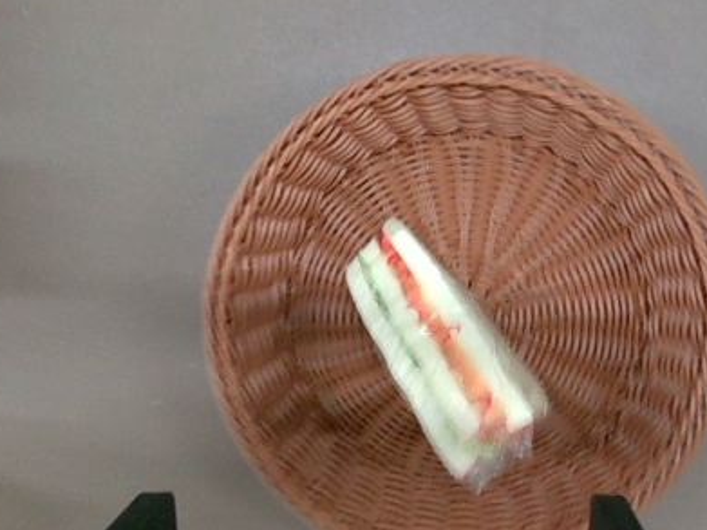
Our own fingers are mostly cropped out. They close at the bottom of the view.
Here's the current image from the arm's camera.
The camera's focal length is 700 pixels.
1. Tool tip moves 5 inches along its heading. Still short of the sandwich afterwards? True or false?
true
2. Work out how the tool tip must move in its own frame to touch the basket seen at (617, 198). Give it in inches. Answer in a sentence.
Using the gripper's own axes, the move from the fingertips to the basket is 4.6 inches to the right, 2.3 inches up and 10.3 inches forward.
3. Figure out whether the sandwich lies left or right of the hand. Answer in a sentence.
To reach the sandwich, the hand has to go right.
